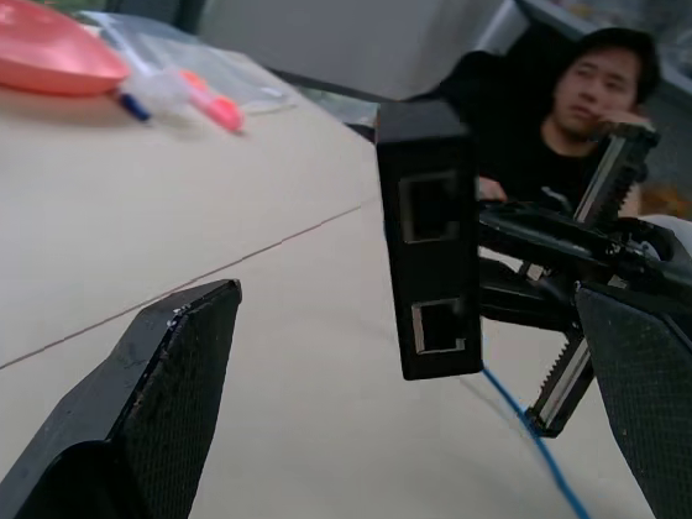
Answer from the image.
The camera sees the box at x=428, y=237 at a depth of 10 centimeters.
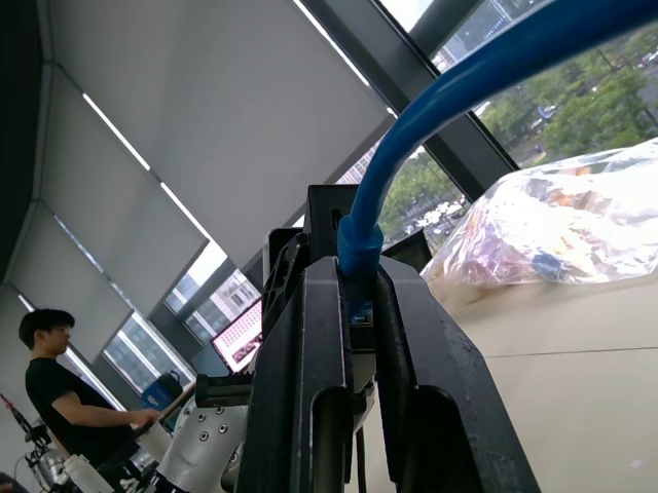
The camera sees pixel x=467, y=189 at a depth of 101 centimeters.
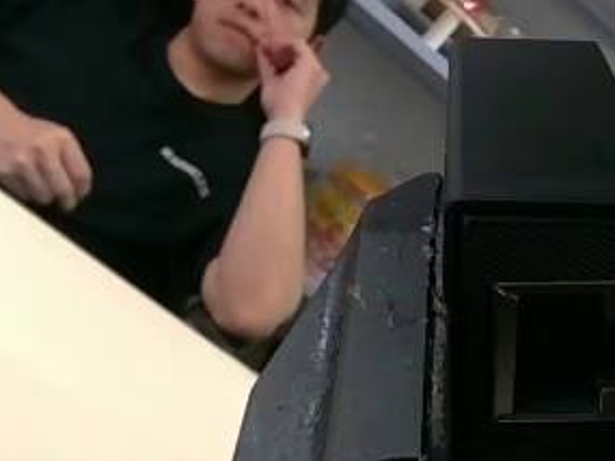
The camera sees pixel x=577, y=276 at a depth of 7 centimeters.
